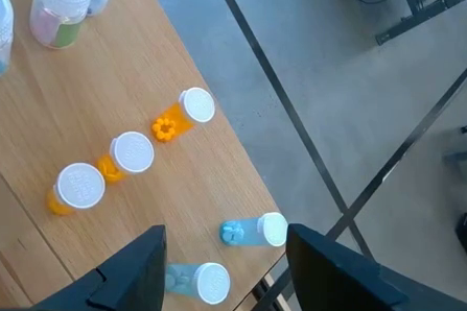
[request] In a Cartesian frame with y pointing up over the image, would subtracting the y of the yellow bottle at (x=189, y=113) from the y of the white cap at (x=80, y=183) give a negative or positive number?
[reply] Negative
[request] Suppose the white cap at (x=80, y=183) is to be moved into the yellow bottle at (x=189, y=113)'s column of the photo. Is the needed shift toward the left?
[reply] No
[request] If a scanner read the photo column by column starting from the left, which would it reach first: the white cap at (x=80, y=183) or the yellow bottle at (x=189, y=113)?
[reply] The white cap
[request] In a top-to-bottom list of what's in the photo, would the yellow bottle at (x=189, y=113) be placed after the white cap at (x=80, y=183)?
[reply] No
